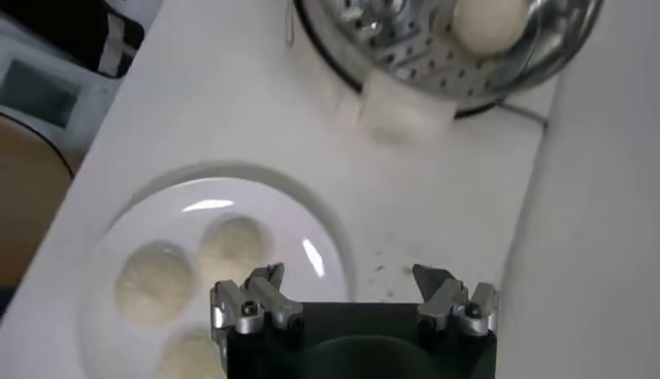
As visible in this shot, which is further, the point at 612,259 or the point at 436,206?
the point at 436,206

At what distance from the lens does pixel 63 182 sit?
3.492 ft

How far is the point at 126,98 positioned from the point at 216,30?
0.483 feet

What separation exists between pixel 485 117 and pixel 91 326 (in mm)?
606

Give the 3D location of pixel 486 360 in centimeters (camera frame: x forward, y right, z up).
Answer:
(13.1, 6.0, -6.7)

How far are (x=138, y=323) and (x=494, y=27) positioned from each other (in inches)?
20.31

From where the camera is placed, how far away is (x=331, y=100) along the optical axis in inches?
18.93

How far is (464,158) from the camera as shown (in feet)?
1.696

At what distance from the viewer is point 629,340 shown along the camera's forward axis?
13.38 inches

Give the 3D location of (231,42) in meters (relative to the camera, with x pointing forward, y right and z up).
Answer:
(0.458, -0.139, 0.202)

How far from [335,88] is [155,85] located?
239mm

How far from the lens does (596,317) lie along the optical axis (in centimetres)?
37.6

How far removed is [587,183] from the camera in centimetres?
44.8

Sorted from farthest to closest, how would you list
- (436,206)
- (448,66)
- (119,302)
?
1. (436,206)
2. (119,302)
3. (448,66)

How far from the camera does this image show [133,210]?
39.8 centimetres

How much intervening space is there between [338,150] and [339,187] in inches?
2.07

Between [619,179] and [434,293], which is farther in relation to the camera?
[619,179]

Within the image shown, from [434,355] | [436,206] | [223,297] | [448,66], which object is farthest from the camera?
[436,206]

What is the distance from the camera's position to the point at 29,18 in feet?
2.326

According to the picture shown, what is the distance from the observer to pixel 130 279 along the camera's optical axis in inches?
16.03

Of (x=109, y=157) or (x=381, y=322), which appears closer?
(x=381, y=322)

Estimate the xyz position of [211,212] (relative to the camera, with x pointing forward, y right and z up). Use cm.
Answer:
(42.7, -15.4, -2.7)

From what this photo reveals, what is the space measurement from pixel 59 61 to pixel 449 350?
110.8 cm
